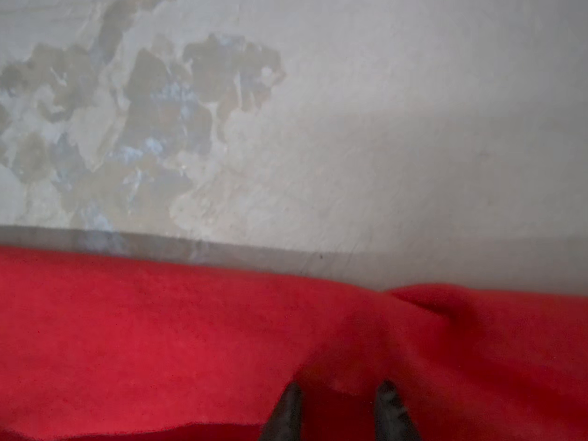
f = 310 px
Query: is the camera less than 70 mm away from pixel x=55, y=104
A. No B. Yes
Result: A
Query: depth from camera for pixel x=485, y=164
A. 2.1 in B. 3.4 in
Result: B
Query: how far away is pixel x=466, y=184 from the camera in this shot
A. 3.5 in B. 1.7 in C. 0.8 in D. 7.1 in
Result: A
